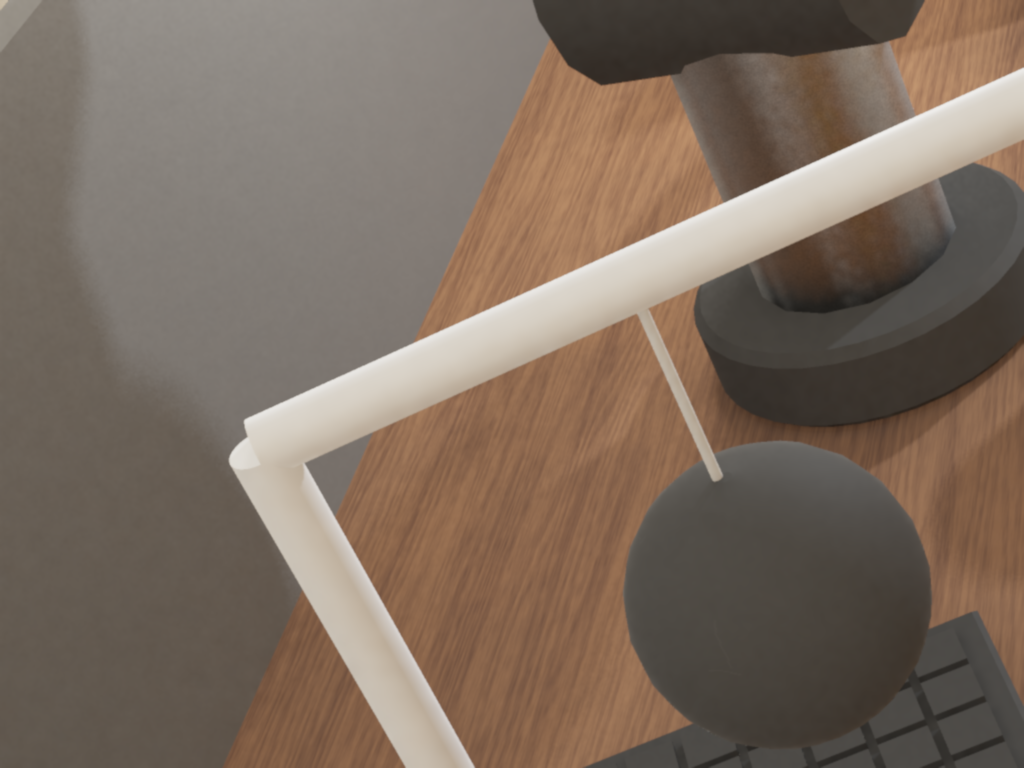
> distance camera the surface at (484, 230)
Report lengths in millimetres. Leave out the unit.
1129
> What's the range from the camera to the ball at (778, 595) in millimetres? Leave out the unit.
413
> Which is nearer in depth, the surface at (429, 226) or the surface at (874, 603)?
surface at (874, 603)
